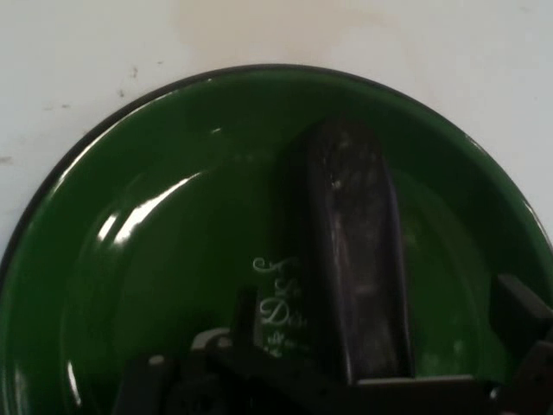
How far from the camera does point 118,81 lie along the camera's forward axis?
0.257 metres

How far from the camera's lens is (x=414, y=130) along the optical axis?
0.800 feet

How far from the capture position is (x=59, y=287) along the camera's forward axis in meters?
0.201

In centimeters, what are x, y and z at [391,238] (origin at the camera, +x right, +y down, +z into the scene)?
(4.6, 1.3, 21.1)

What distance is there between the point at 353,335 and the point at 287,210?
70 millimetres

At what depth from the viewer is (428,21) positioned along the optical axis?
30.7cm

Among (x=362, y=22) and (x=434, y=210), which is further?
(x=362, y=22)

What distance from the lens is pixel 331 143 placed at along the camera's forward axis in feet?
0.732

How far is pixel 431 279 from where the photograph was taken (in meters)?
0.241

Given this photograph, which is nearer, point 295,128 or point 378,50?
point 295,128

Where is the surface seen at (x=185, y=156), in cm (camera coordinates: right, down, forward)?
(-4.1, -2.3, 23.5)

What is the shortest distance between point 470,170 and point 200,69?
14.1 centimetres

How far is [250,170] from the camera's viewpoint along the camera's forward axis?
0.800 ft

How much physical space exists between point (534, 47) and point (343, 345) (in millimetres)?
229

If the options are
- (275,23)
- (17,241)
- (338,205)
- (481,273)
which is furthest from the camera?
(275,23)

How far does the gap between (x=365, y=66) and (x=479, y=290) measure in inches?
5.19

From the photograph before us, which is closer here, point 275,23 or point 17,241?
point 17,241

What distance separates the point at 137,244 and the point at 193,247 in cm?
2.3

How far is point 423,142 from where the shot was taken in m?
0.245

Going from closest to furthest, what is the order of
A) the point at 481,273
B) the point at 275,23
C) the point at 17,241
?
the point at 17,241 → the point at 481,273 → the point at 275,23

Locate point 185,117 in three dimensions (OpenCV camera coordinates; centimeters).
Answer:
(-4.0, -3.9, 22.7)

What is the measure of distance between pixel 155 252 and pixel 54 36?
0.405 feet

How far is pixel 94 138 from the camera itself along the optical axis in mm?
206
